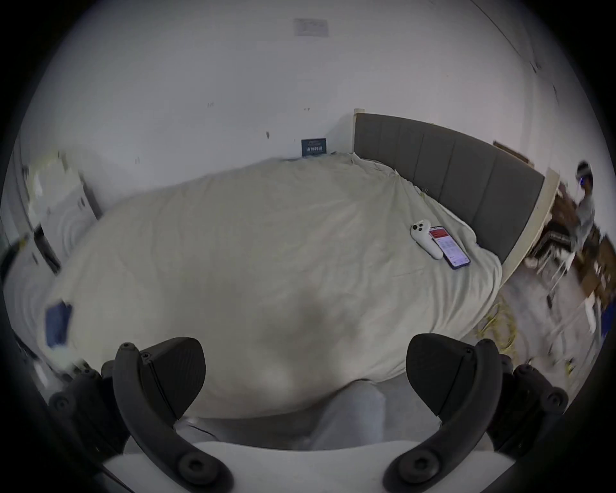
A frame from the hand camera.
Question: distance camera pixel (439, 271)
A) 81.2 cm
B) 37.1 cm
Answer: B

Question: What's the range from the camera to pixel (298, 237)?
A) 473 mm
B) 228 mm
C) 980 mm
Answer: A

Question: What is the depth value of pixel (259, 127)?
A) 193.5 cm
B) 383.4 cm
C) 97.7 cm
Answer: C

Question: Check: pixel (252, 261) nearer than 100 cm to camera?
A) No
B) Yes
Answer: B

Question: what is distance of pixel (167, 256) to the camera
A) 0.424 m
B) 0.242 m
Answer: A

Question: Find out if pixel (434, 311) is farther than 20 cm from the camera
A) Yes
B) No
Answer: A

